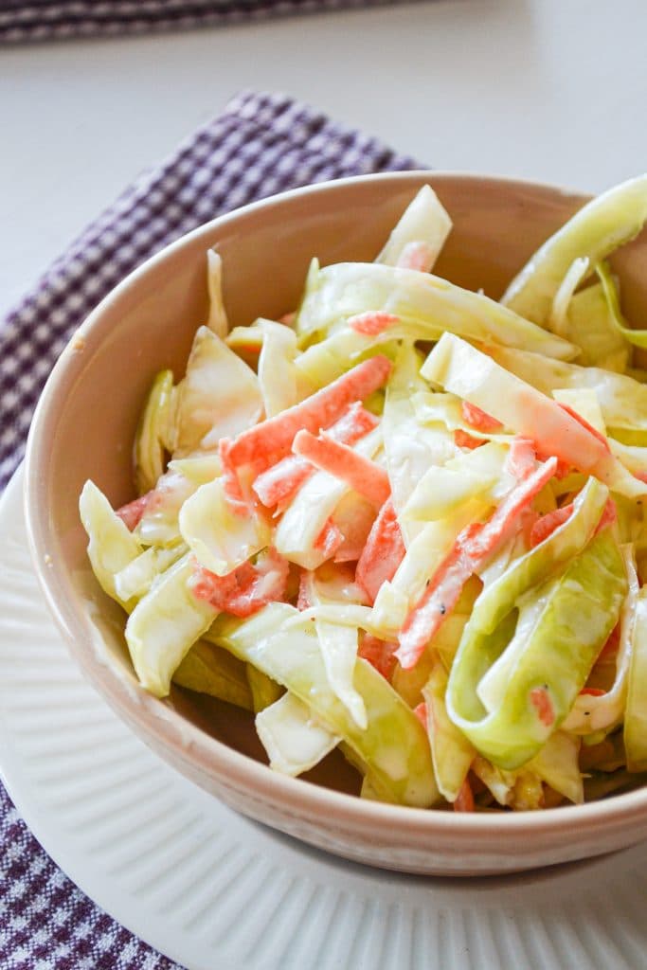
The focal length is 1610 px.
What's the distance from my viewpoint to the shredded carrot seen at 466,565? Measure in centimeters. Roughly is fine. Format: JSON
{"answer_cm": 29}
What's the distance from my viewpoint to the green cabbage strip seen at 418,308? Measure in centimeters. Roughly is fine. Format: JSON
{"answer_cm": 32}
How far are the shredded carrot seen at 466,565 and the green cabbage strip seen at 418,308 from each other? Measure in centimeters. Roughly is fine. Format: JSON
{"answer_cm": 6}
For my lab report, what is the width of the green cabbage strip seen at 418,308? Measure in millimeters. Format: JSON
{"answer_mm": 13}
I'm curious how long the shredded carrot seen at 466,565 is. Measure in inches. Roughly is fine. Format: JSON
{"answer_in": 2}
